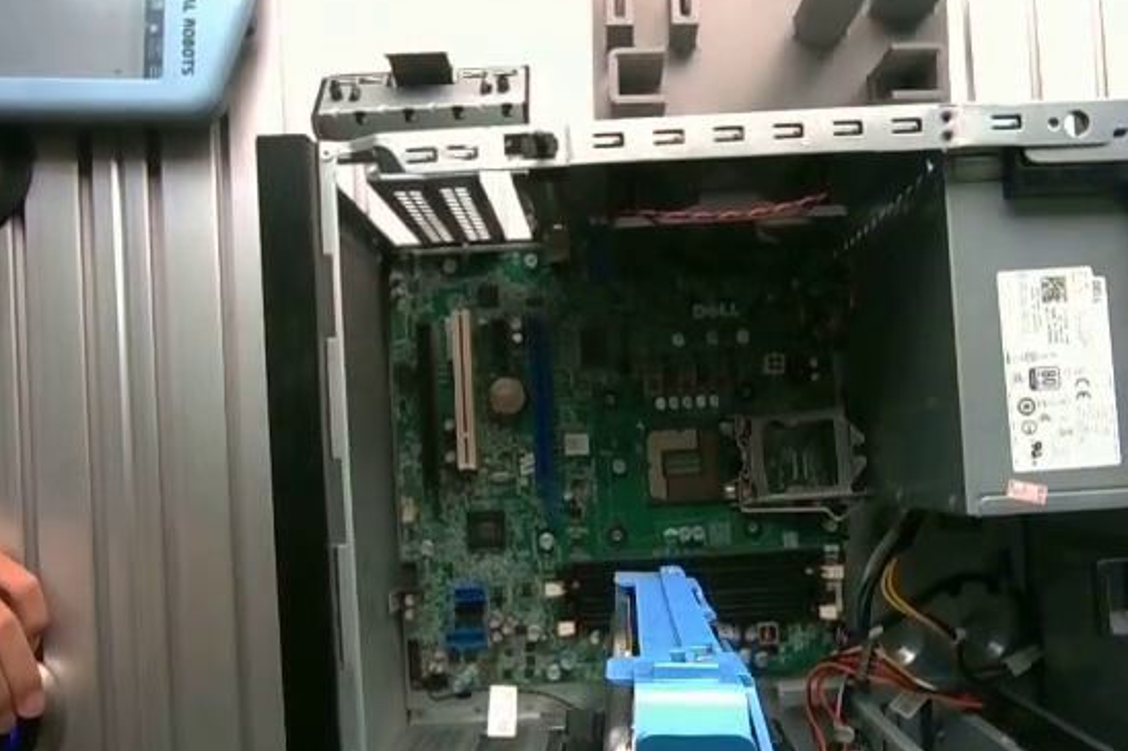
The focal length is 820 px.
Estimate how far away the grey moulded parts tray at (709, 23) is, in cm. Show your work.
True size ≈ 20.3 cm
Edge pixels: (595, 26), (945, 26)
Size in the image = 945 − 595 = 350 px
Depth = focal length × true size / size in the image = 820 × 20.3 / 350 = 47.6 cm
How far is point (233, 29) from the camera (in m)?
0.439
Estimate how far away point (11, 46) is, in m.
0.437
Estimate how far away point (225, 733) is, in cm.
45.8
